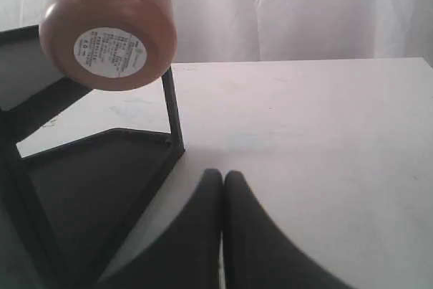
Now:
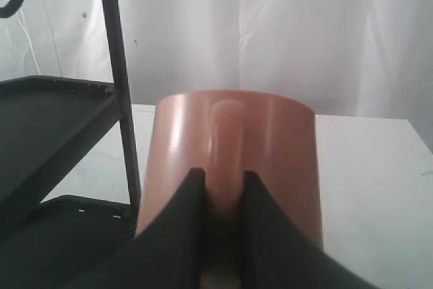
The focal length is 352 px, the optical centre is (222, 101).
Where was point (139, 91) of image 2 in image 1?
hidden
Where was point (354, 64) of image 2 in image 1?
[367, 9]
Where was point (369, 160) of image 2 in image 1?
[382, 90]
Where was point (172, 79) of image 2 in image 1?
[196, 40]
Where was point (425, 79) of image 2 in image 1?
out of view
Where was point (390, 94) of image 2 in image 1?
[404, 37]
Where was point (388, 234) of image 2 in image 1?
[396, 140]
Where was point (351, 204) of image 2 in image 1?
[363, 121]
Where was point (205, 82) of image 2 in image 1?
[226, 40]
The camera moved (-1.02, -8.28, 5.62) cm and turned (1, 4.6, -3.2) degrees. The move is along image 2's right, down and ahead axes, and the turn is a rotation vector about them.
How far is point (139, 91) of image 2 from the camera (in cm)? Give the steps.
Match in image 1: hidden, so can't triangulate
Depth ≈ 75.4 cm
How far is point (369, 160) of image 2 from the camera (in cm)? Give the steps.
Match in image 1: (382, 90)
Lens distortion: small
With the camera's turn undone = (382, 90) rotated by (-1, -4.6, 3.2) degrees = (349, 104)
Parallax in y = 104 − 160 = -56 px
Pixels from centre = 104 − 101 = 3 px
Depth = (focal length × move down − pixels from centre × move ahead) ÷ parallax = (352 × (-8.28) − 3 × 5.62) ÷ (-56) = (-2914.56 − 16.86) ÷ (-56) = -2931.42 ÷ (-56) = 52.3 cm
